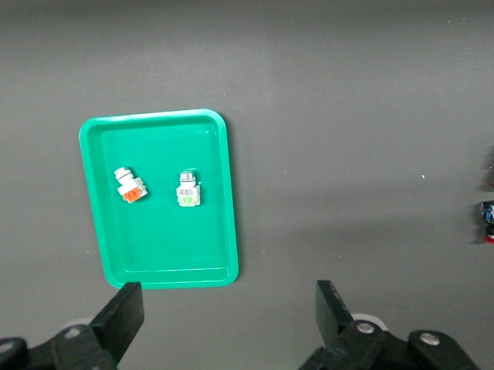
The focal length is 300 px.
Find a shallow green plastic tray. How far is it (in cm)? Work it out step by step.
Position in the image: (158, 243)
Edge pixels: (151, 113), (166, 288)
Span in pixels = sqrt((166 - 151)^2 + (288 - 113)^2) = 176 px
Actual span: about 33.3 cm
Depth = focal length * actual span / span in pixels = 300 * 33.3 / 176 = 56.8 cm
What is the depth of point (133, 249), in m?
0.595
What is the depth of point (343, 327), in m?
0.112
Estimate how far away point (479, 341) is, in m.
0.598
